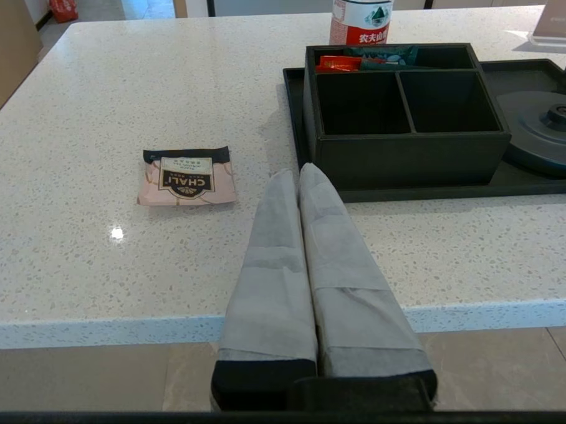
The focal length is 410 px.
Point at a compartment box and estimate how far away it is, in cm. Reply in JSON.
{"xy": [406, 129], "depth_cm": 35.2}
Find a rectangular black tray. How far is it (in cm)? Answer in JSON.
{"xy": [525, 74], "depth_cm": 53.4}
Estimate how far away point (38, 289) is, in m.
0.319
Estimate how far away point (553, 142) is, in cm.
40.4
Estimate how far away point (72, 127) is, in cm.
47.5
